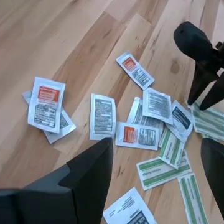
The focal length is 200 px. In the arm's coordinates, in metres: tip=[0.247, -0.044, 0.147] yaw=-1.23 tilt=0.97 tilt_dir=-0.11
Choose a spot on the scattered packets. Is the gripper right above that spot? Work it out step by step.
Scattered packets: pixel (127, 124)
Going straight down, the gripper lands at: (80, 185)
Offset right in the image ≈ 0.050 m
Offset up in the image ≈ 0.081 m
Image right, in the arm's axes = (cos(yaw), sin(yaw)) = (cos(-1.23), sin(-1.23)) = (0.334, -0.942)
Image up, in the arm's axes = (-sin(yaw), cos(yaw)) = (0.942, 0.334)
Move = offset right × image right + offset up × image up = 0.050 × (0.334, -0.942) + 0.081 × (0.942, 0.334) = (0.093, -0.020) m
New position = tip + move = (0.247, -0.044) + (0.093, -0.020) = (0.340, -0.064) m
Length of the move = √(0.093² + (-0.020)²) = 0.095 m
Lined up (within 0.02 m)? 0.095 ≥ 0.02, so no
